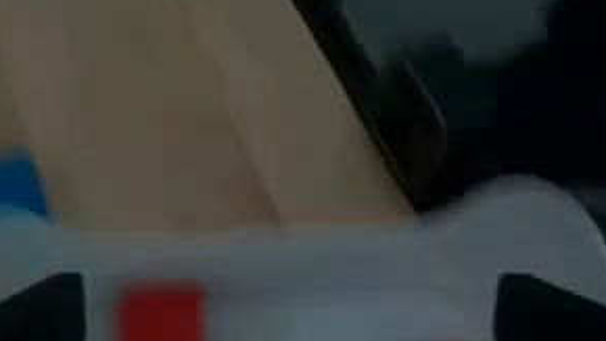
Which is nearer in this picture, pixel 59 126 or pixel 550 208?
pixel 550 208

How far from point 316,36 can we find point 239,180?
0.304 feet

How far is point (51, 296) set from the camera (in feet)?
0.303

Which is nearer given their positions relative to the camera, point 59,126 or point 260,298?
point 260,298

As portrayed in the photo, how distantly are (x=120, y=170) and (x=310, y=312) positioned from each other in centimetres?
10.1

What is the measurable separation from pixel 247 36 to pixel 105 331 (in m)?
0.163

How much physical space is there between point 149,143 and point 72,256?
0.295 ft

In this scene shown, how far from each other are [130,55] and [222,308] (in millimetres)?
135

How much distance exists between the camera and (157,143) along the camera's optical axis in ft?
0.972

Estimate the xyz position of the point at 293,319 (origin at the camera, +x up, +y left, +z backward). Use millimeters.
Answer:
(-57, 4, -259)

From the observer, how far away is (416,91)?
26.9cm

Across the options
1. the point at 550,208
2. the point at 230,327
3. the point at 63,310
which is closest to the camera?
the point at 63,310

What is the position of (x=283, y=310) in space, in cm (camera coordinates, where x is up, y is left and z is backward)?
(-5.4, 0.8, -26.0)

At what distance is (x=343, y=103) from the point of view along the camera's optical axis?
0.322 meters

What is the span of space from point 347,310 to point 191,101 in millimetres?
120

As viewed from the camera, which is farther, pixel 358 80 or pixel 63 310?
pixel 358 80

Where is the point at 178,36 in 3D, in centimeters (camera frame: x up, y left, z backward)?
(6.5, 6.1, -33.0)

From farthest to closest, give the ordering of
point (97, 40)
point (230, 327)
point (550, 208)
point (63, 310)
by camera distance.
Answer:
point (97, 40), point (230, 327), point (550, 208), point (63, 310)

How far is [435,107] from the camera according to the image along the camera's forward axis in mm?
263

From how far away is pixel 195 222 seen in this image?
27.9 centimetres

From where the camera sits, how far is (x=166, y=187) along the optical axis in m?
0.286

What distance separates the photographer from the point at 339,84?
32.8 centimetres

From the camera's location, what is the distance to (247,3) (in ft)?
1.140
